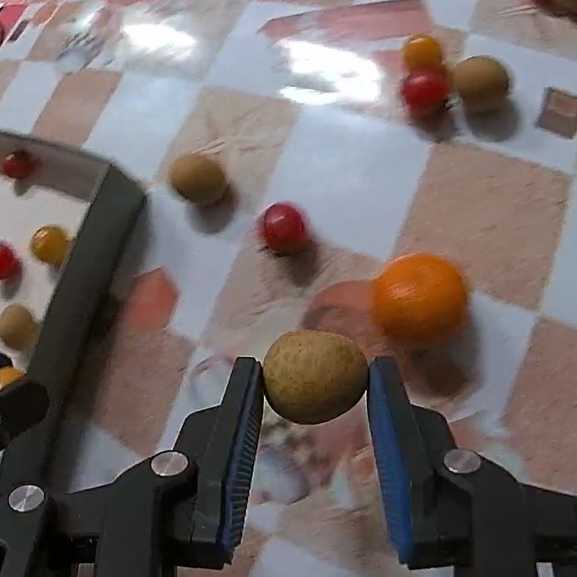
Prompt: What gripper opening do I need for the small red tomato @ (x=283, y=224)? No need to be exact.
Response: 21 millimeters

Prompt: How broad is the brown fruit @ (x=196, y=175)? No need to be exact.
Response: 30 millimeters

Prompt: Camera distance of the brown fruit @ (x=196, y=175)? No need to be exact.
Response: 214 millimeters

Prompt: How far is the brown fruit @ (x=196, y=175) from the small red tomato @ (x=283, y=224)? No need to be exact.
Response: 50 millimeters

